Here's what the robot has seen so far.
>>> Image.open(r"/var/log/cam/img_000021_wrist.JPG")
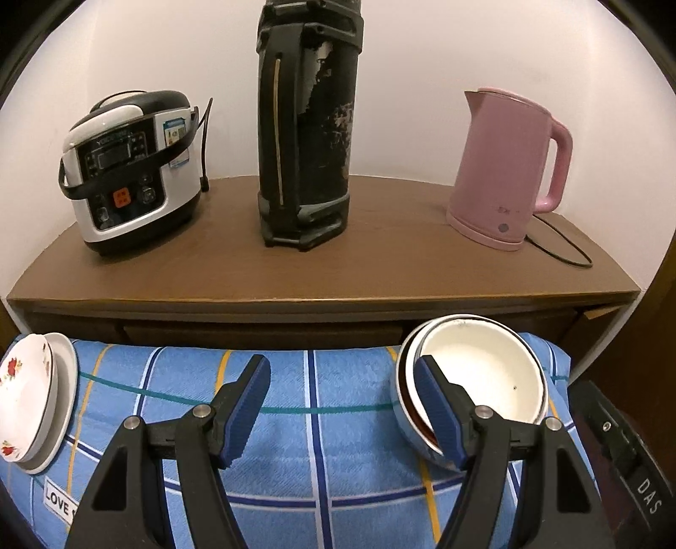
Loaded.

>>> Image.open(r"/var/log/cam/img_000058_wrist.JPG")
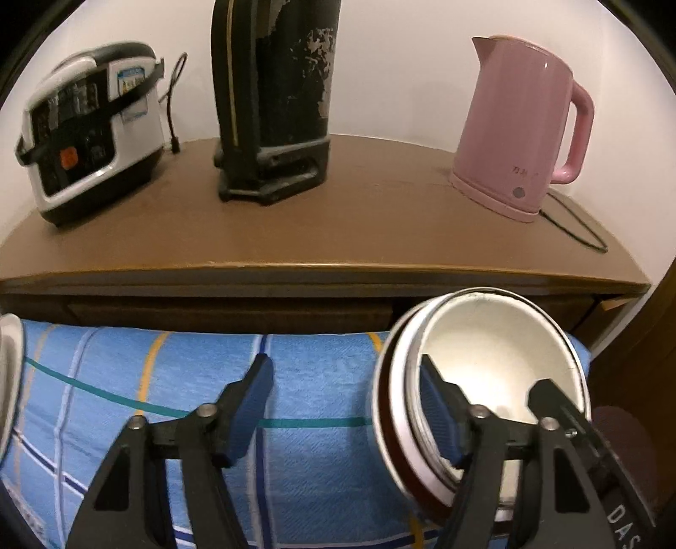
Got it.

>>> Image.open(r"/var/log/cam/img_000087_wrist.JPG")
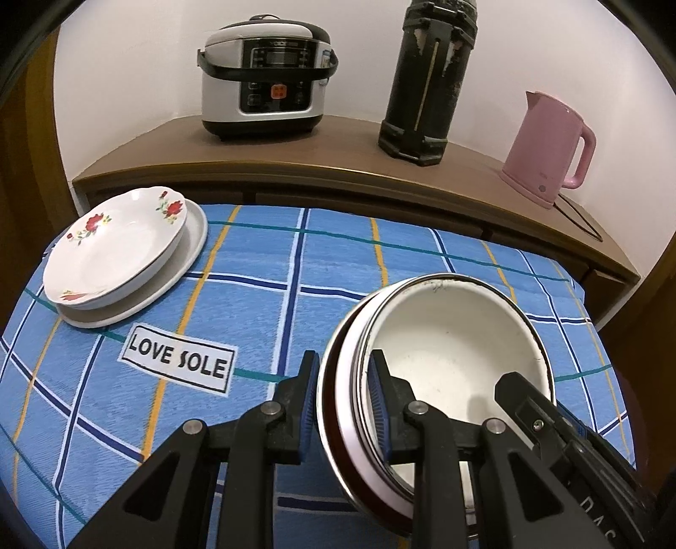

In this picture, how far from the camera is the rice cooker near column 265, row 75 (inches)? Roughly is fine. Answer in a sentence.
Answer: The range from the camera to the rice cooker near column 265, row 75 is 10 inches.
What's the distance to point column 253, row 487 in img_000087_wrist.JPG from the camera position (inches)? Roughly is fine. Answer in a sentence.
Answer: The camera is separated from point column 253, row 487 in img_000087_wrist.JPG by 2 inches.
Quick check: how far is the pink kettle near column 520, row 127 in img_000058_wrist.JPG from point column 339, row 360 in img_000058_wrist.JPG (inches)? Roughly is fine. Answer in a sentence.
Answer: A straight line from the pink kettle near column 520, row 127 in img_000058_wrist.JPG to point column 339, row 360 in img_000058_wrist.JPG would be 12 inches long.
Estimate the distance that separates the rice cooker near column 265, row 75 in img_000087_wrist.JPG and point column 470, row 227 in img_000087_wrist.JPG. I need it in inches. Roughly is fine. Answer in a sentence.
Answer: The 3D distance between the rice cooker near column 265, row 75 in img_000087_wrist.JPG and point column 470, row 227 in img_000087_wrist.JPG comes to 14 inches.
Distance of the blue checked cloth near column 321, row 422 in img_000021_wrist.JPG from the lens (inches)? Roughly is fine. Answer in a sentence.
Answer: Judging by eye, the blue checked cloth near column 321, row 422 in img_000021_wrist.JPG is 7 inches from the camera.
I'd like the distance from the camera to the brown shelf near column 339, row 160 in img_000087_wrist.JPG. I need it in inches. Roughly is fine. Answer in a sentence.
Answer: Measured from the camera, the brown shelf near column 339, row 160 in img_000087_wrist.JPG is 12 inches away.
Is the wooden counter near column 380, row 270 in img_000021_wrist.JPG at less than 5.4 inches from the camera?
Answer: No.
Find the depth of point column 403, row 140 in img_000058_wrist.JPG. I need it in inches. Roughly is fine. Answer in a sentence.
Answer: The camera's distance to point column 403, row 140 in img_000058_wrist.JPG comes out to 18 inches.
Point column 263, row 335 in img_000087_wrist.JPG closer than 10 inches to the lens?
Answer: Yes.
